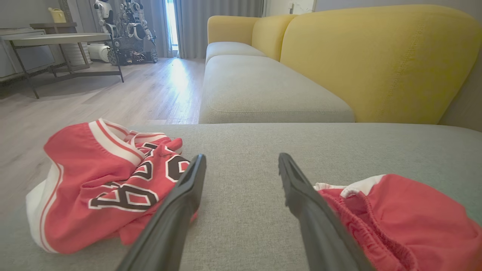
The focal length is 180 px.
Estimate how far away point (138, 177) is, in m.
0.181
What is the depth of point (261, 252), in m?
0.185
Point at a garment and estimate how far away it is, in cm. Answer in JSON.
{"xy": [118, 168], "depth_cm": 19.0}
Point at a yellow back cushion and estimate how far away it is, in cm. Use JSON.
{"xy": [389, 55], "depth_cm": 57.5}
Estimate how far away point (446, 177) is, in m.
0.283
